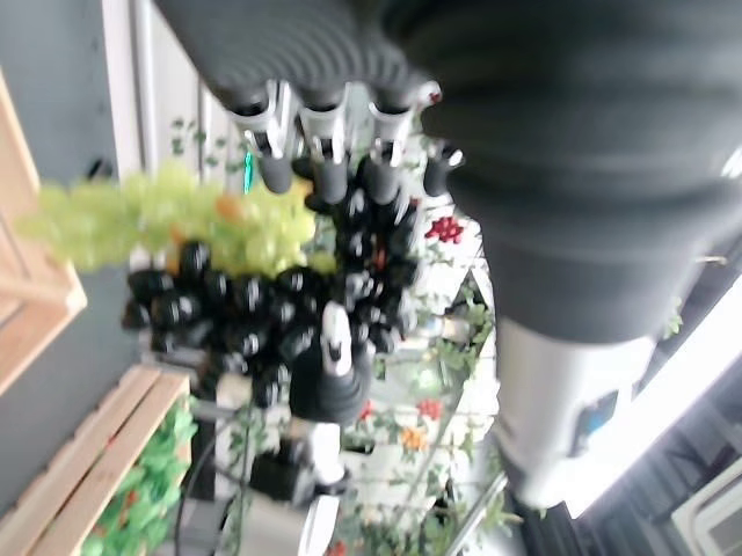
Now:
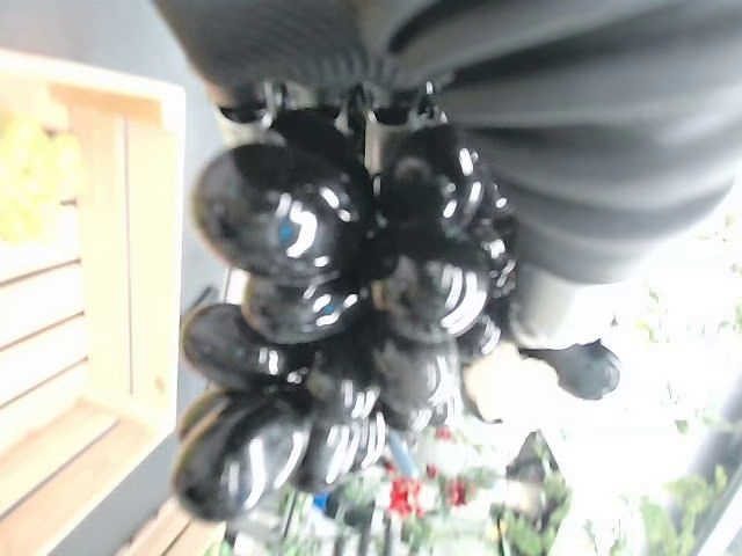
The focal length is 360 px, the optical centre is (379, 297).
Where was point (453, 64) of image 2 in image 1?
moved
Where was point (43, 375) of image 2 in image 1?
out of view
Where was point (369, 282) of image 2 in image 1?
moved
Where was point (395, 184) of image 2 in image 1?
moved
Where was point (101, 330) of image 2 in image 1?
out of view
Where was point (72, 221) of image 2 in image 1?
out of view
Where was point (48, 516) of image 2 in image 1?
out of view
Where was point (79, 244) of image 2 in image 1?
out of view
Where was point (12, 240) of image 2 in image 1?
out of view
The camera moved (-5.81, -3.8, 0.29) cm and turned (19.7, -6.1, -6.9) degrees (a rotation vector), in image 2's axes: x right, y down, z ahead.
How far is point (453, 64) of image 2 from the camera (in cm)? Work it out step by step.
Match in image 1: it moved, so can't triangulate
Depth ≈ 4.7 cm
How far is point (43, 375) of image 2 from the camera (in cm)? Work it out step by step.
Match in image 1: out of view, so can't triangulate
Depth ≈ 38.6 cm
